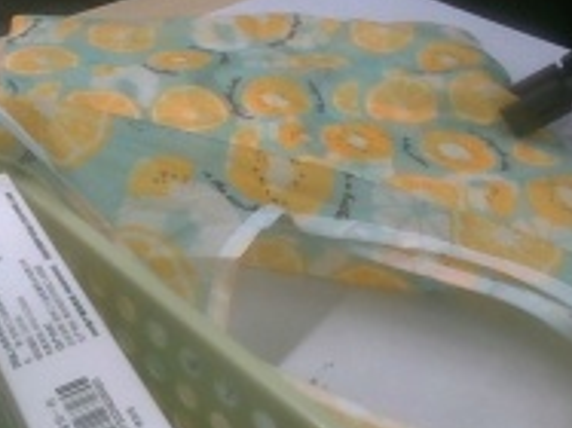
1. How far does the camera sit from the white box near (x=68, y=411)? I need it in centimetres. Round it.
14 cm
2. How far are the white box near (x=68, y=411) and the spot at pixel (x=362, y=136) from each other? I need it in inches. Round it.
12 in
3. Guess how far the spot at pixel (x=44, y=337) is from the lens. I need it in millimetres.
161 mm
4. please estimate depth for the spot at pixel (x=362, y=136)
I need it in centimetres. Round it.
43 cm
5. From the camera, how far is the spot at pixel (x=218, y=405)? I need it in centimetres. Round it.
19 cm
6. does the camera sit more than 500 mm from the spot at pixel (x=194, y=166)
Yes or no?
no
